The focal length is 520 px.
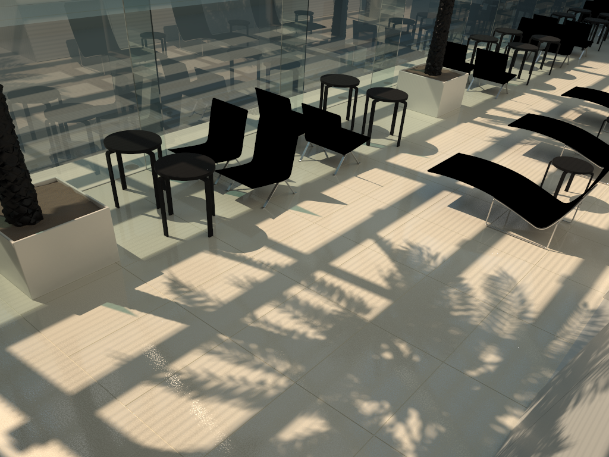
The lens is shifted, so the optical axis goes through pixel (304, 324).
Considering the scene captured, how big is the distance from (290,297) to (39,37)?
3945 mm

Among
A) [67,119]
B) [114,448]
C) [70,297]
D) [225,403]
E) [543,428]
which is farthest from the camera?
[67,119]

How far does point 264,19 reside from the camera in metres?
7.88

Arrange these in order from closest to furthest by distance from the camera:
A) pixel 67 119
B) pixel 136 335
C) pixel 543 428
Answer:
pixel 543 428
pixel 136 335
pixel 67 119

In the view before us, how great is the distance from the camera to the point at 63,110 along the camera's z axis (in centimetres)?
619

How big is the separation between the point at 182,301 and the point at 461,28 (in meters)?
10.5

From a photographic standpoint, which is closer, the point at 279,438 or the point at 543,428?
the point at 543,428

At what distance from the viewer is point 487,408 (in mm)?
4366

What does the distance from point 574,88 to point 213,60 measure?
24.8ft

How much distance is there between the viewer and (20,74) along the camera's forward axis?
18.5 ft

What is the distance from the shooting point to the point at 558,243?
659 cm

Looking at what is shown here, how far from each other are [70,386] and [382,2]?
933 centimetres

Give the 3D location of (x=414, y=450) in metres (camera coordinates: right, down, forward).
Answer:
(0.85, 0.97, 3.99)

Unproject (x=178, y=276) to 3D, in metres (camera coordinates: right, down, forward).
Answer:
(-1.34, -0.52, 5.53)

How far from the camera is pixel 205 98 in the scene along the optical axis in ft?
25.3

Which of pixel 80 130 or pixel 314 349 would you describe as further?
pixel 80 130

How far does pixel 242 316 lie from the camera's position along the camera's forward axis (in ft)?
16.7

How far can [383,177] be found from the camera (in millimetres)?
7770

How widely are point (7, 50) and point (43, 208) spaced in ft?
5.89

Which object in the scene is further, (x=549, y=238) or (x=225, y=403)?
(x=549, y=238)

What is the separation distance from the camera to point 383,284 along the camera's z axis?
5.65m

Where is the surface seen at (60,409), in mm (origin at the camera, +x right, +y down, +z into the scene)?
(-1918, 661, 4083)

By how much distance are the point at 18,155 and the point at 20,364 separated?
6.13 ft
